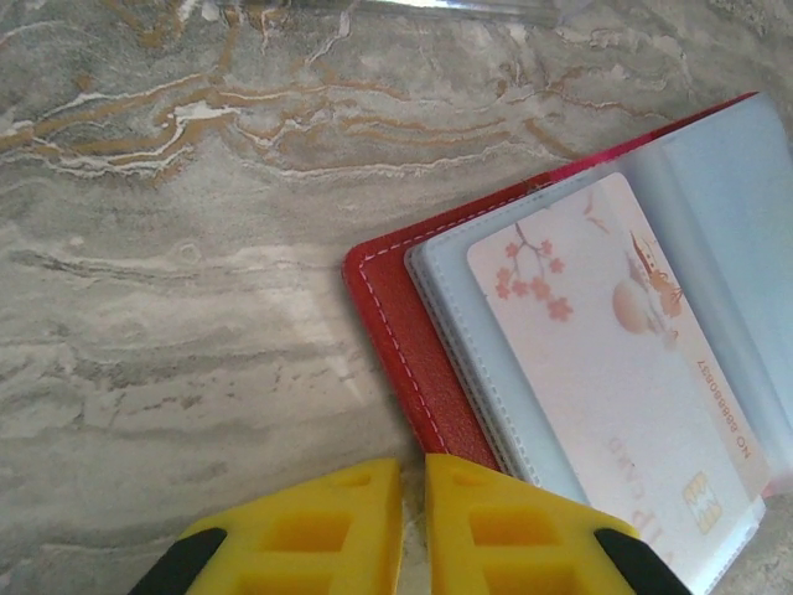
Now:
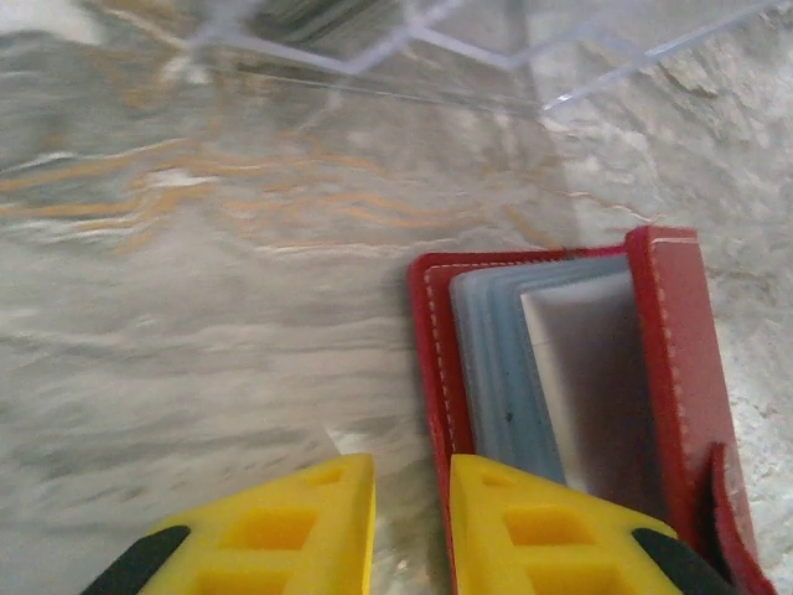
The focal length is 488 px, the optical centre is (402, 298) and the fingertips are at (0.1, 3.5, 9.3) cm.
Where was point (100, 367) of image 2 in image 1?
[150, 288]
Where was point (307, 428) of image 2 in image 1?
[346, 341]
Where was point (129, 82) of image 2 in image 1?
[146, 24]
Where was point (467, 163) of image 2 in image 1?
[485, 79]
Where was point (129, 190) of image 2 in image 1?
[157, 124]
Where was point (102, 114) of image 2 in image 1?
[124, 55]
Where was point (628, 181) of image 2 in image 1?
[660, 88]
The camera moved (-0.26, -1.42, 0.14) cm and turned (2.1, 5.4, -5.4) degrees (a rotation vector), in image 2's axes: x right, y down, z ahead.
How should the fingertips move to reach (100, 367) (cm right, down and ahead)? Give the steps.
In image 1: (150, 288)
Lens distortion: small
With the camera's turn undone = (150, 288) rotated by (-2.1, -5.4, 5.4) degrees = (90, 279)
Shift in y = 279 - 367 = -88 px
Pixels from centre = 279 - 298 = -19 px
Depth = (focal length * move down - pixels from centre * move ahead) / shift = (488 * (-1.42) - (-19) * 0.14) / (-88) = (-692.96 - (-2.66)) / (-88) = -690.3 / (-88) = 7.8 cm
Right of the camera = (x - centre x) * depth / focal length = (100 - 402) * 7.8 / 488 = -4.8 cm
Down from the camera = (y - centre y) * depth / focal length = (367 - 298) * 7.8 / 488 = 1.1 cm
Offset = (right, down, depth) - fingertips = (-4.8, 1.1, 7.8) - (0.1, 3.5, 9.3) = (-4.9, -2.4, -1.5) cm
Would the fingertips close on that exact spot? no
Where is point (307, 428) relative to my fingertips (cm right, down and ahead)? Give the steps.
In image 1: (346, 341)
Lens distortion: small
With the camera's turn undone = (346, 341) rotated by (-2.1, -5.4, 5.4) degrees = (294, 352)
Shift in y = 352 - 428 = -76 px
Pixels from centre = 352 - 298 = 54 px
Depth = (focal length * move down - pixels from centre * move ahead) / shift = (488 * (-1.42) - 54 * 0.14) / (-76) = (-692.96 - 7.56) / (-76) = -700.52 / (-76) = 9.2 cm
Right of the camera = (x - centre x) * depth / focal length = (307 - 402) * 9.2 / 488 = -1.8 cm
Down from the camera = (y - centre y) * depth / focal length = (428 - 298) * 9.2 / 488 = 2.5 cm
Offset = (right, down, depth) - fingertips = (-1.8, 2.5, 9.2) - (0.1, 3.5, 9.3) = (-1.9, -1.0, -0.1) cm
Would the fingertips close on that exact spot? yes
